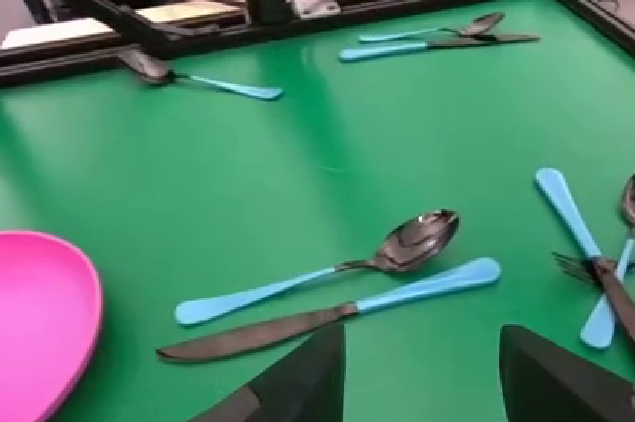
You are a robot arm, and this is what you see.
**How far ahead, along the approach direction, is the spoon seen at [412, 242] from the gripper fingers? Reply in plain English.**
Ignoring sideways offset, the spoon seen at [412, 242] is ahead of the fingertips along the gripper's pointing direction by 227 mm.

